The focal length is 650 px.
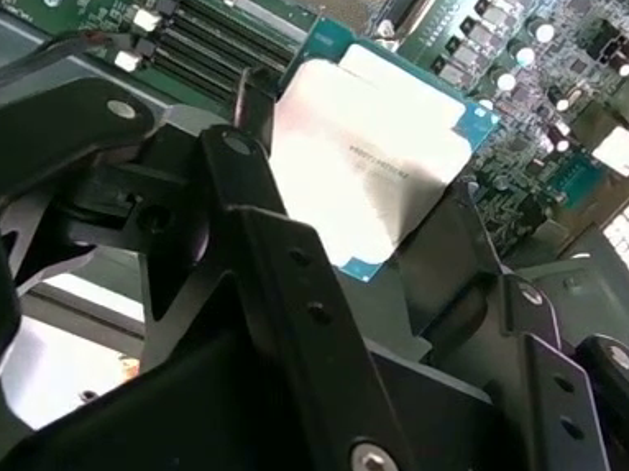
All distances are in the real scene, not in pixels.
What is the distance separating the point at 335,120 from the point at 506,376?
74 mm

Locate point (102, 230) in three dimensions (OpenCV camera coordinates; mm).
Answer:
(-35, -1, 106)

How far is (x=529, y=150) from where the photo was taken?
0.321m

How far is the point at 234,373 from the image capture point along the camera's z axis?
0.254 feet

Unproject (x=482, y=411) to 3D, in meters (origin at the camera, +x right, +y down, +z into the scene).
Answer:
(0.024, 0.025, 0.095)

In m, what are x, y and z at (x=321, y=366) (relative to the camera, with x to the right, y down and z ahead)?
(0.001, 0.015, 0.074)

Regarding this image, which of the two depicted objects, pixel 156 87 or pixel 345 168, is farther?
pixel 156 87

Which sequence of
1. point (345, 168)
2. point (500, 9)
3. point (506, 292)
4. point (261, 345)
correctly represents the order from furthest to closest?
point (500, 9), point (345, 168), point (506, 292), point (261, 345)

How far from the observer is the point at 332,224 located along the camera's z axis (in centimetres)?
16.2

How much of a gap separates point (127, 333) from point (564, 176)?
23.6cm

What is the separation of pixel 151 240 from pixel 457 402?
0.185 ft

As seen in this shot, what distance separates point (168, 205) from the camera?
0.109m

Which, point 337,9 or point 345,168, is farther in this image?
point 337,9

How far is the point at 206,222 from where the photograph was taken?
10.3cm

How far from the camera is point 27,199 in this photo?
0.277 feet

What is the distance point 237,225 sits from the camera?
0.092 m

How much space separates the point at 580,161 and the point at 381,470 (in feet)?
0.947

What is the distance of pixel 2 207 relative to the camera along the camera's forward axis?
0.078 m

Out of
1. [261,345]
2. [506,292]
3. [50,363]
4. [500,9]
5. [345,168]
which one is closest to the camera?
[261,345]

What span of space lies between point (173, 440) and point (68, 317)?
121 millimetres

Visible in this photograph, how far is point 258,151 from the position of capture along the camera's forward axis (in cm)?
11.6
